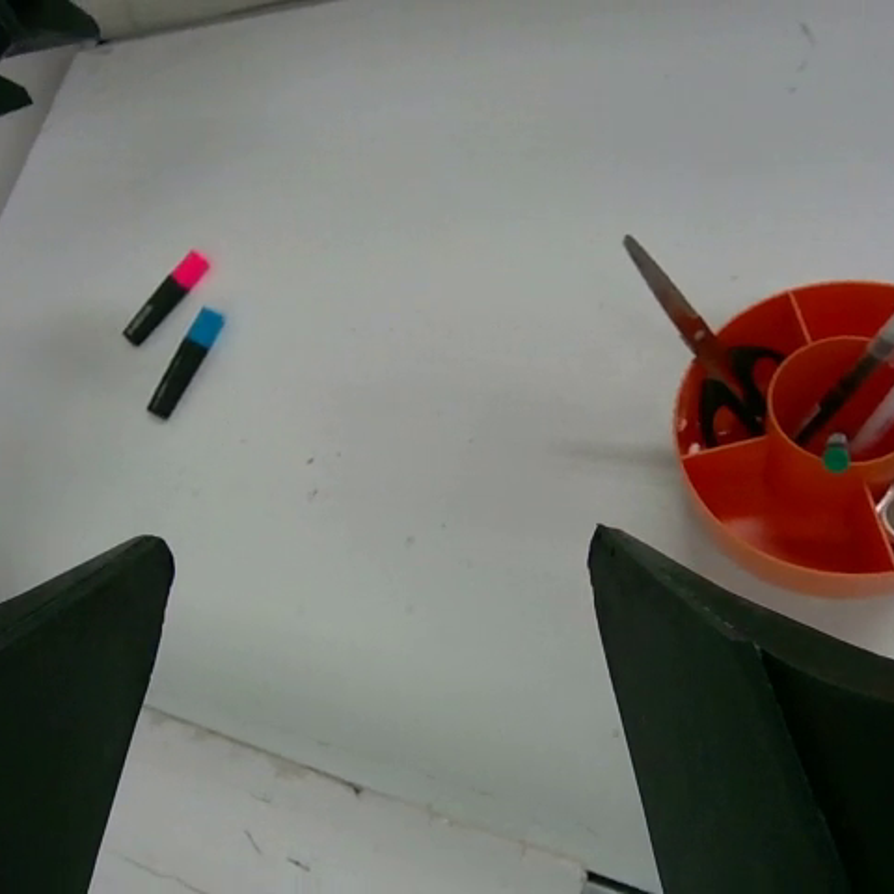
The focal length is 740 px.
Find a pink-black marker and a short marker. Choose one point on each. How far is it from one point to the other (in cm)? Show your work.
Pink-black marker: at (187, 274), depth ≈ 67.7 cm
Short marker: at (200, 339), depth ≈ 64.0 cm
Difference in the image plane ≈ 7.0 cm
Depth difference = 67.7 − 64.0 = 3.7 cm
Total distance = √(difference in the image plane² + depth difference²) = √(7.0² + 3.7²) = 7.9 cm
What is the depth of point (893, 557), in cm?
31.2
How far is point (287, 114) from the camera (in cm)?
72.1
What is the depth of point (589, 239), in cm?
53.8
